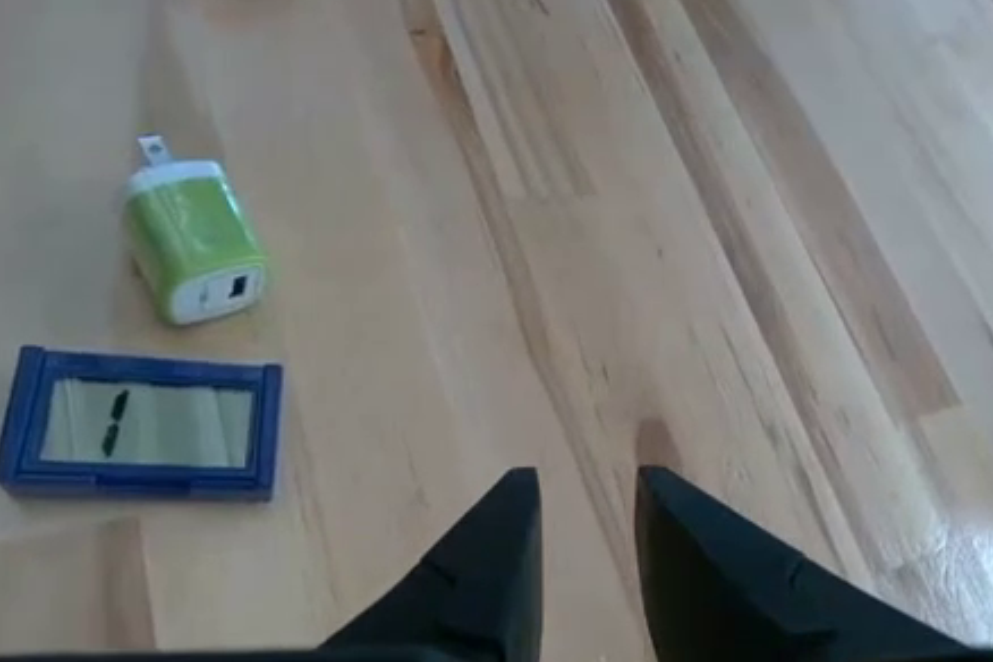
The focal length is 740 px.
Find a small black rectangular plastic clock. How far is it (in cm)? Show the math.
Position in the image: (125, 425)
Edge pixels: (133, 496), (142, 358)
Size in pixels = sqrt((142 - 133)^2 + (496 - 358)^2) = 138 px
Actual size: about 3.5 cm
Depth = focal length * actual size / size in pixels = 740 * 3.5 / 138 = 18.8 cm
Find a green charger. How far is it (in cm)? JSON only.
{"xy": [202, 261], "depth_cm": 19.2}
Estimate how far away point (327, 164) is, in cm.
25.1
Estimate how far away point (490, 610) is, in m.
0.07
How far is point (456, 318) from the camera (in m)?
0.24
